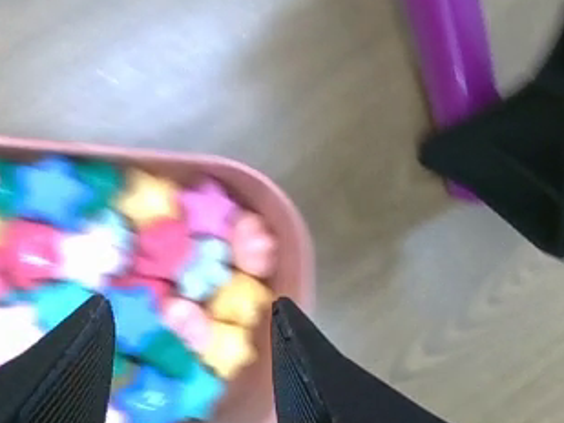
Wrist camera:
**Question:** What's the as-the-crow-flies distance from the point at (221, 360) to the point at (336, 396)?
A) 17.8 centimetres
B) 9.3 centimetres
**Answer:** A) 17.8 centimetres

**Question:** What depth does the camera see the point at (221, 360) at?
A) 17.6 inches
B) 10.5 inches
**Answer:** B) 10.5 inches

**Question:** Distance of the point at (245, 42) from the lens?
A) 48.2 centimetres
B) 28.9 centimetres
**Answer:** B) 28.9 centimetres

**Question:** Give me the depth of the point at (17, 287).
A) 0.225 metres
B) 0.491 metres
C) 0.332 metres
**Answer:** A) 0.225 metres

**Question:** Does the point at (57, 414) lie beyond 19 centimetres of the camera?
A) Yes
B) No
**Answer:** B) No

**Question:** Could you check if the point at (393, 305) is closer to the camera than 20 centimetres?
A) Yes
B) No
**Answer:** B) No

